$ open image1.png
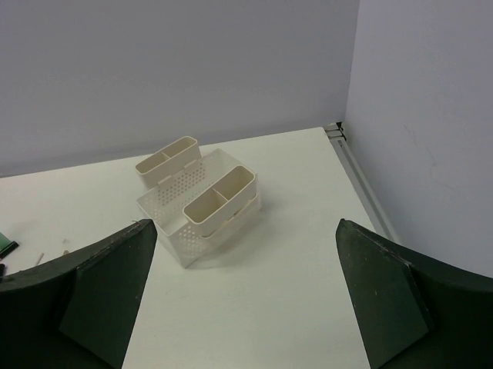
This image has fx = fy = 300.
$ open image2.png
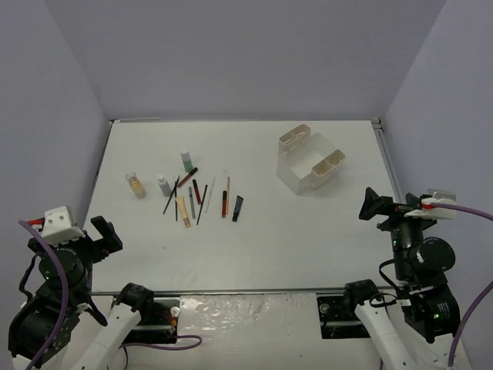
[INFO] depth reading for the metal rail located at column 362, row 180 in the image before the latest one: 67.6 centimeters
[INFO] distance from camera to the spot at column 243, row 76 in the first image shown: 71.9 centimeters
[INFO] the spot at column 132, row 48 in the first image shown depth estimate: 64.9 centimeters
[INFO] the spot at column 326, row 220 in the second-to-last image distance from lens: 58.2 centimeters
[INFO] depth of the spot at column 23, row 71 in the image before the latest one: 65.9 centimeters
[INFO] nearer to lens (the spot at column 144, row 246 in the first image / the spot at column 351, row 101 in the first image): The spot at column 144, row 246 in the first image
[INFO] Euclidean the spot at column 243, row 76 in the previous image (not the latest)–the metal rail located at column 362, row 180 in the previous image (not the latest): 36.6 centimeters
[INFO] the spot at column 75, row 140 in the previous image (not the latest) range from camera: 79.8 centimeters
